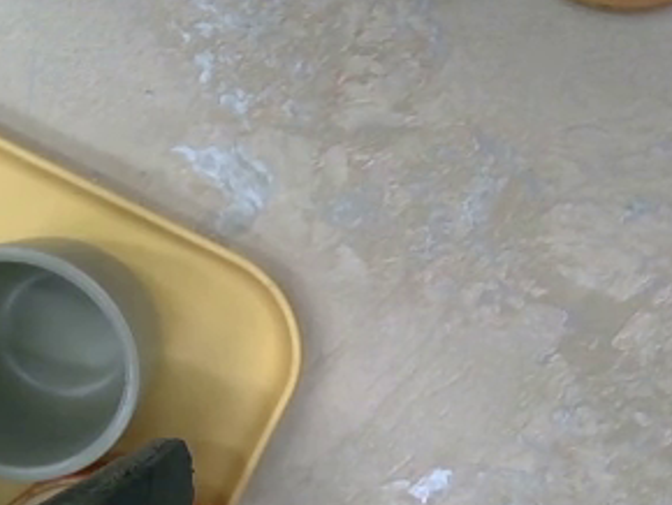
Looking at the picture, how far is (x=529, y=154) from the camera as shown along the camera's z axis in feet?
0.99

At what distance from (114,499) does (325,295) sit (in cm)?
19.4

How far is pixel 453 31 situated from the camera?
29.7cm

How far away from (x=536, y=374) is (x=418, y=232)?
0.06 metres

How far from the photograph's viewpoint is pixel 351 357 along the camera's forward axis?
0.31 meters

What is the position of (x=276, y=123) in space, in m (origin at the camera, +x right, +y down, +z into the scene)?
(-0.018, -0.040, 0.302)

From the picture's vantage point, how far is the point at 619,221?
11.94 inches

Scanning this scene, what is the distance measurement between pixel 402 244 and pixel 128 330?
0.10 meters

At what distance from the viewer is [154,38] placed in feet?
0.98

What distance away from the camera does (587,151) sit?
300mm

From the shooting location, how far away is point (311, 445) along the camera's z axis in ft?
1.04

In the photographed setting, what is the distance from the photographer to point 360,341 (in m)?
0.31

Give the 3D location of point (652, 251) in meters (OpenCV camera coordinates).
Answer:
(0.108, -0.001, 0.304)

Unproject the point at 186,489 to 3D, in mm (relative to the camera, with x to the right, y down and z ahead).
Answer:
(-24, 39, 150)

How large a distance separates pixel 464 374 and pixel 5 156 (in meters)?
0.16

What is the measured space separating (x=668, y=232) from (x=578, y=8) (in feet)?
0.26

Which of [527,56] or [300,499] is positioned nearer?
[527,56]

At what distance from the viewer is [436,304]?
1.012 ft

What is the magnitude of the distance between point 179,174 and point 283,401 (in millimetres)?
80
